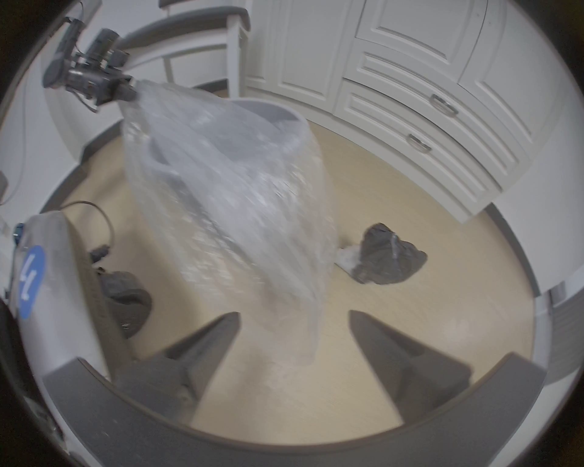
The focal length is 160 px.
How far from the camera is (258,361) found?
0.239m

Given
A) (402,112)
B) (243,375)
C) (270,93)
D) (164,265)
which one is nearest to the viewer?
(243,375)

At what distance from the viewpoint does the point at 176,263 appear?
0.998 ft

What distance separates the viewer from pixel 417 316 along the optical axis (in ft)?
1.004

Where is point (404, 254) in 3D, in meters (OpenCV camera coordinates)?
(0.167, 0.031, 0.203)

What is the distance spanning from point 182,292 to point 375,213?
1.806 ft

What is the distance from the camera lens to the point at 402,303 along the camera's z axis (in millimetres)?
320

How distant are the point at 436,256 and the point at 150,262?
0.821 m

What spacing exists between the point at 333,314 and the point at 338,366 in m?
0.109

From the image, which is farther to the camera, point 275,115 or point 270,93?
point 270,93

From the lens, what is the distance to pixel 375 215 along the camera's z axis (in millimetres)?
446

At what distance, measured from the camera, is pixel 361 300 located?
1.039 ft

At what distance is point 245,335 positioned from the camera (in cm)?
25.9

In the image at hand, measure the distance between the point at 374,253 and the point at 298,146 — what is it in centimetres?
19.5

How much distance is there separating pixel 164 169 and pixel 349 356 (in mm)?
413

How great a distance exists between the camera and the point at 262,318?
0.913 feet

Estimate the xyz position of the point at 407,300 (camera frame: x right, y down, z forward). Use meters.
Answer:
(0.290, 0.167, 0.326)

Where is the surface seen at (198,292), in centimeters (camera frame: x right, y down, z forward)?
(-19.4, 12.1, 28.3)

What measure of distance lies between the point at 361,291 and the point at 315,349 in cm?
15.9

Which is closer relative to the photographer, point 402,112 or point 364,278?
point 364,278

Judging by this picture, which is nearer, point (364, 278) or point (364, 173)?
point (364, 278)

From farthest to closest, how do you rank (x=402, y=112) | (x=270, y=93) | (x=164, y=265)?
(x=270, y=93), (x=402, y=112), (x=164, y=265)

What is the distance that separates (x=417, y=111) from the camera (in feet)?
1.263
